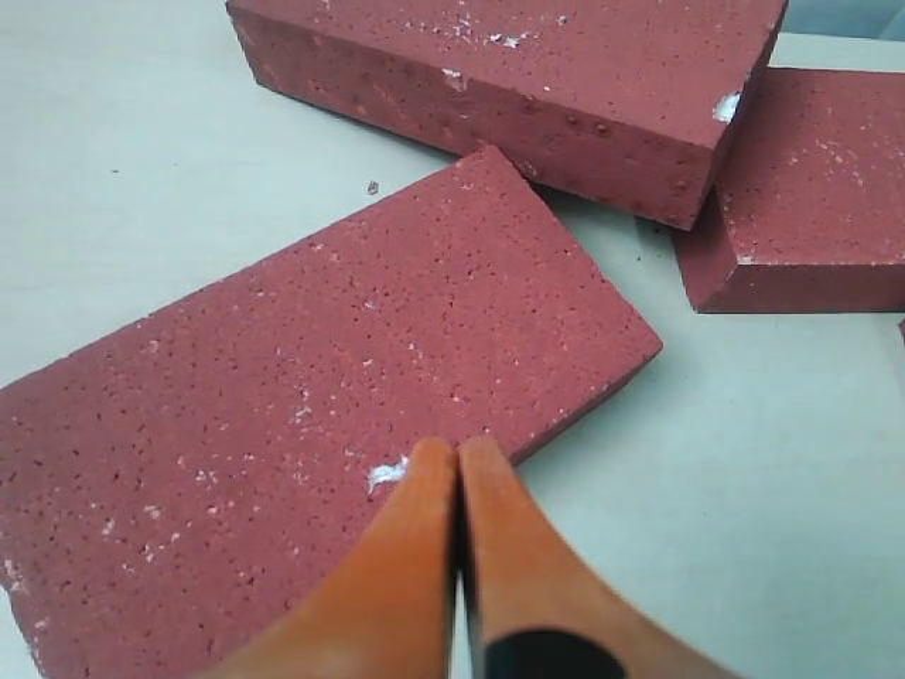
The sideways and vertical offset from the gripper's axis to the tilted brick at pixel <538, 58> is 4 centimetres to the right and 7 centimetres up.
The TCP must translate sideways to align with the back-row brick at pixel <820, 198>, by 17 centimetres to the right.
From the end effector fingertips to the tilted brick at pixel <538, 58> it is 23 centimetres.
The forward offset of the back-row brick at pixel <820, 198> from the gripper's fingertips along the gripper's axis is 23 centimetres.
